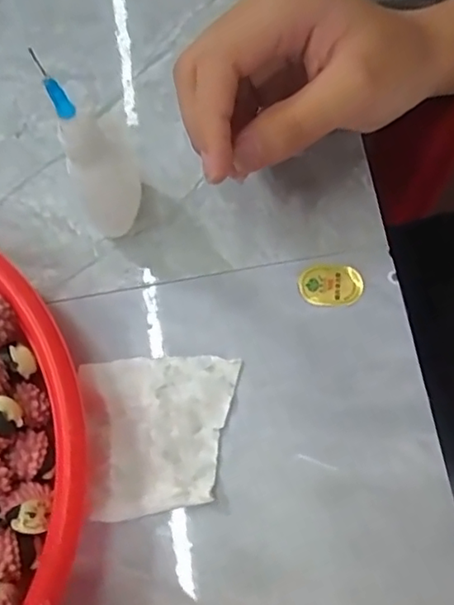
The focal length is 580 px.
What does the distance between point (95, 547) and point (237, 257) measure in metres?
0.136

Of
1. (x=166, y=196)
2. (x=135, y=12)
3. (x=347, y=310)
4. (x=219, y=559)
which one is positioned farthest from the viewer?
(x=135, y=12)

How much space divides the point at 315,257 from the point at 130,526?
140 mm

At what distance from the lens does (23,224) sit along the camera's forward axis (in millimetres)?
281

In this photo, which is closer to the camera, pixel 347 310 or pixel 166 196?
pixel 347 310

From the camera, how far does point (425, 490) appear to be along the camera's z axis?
0.224 m

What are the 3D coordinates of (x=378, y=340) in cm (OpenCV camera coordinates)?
(6.6, 1.7, 24.9)

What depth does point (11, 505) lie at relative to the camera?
0.713 ft

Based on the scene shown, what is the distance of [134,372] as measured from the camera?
25.1 cm

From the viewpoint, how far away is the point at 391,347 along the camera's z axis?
248mm

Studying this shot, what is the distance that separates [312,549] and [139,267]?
14.2cm

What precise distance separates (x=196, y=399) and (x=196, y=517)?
0.155 ft

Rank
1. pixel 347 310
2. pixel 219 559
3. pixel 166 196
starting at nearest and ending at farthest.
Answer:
pixel 219 559 < pixel 347 310 < pixel 166 196

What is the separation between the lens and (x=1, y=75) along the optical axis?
311 mm

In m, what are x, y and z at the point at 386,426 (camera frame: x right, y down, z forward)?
(0.067, 0.052, 0.236)

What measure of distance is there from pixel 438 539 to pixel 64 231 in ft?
0.689

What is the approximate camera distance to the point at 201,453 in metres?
0.238

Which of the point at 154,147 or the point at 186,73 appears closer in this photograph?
the point at 186,73

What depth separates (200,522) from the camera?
228 mm

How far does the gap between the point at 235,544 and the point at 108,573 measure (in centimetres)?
5.2

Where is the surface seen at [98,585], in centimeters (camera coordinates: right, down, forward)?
(-5.1, 11.3, 22.8)

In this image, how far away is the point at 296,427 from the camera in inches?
9.41
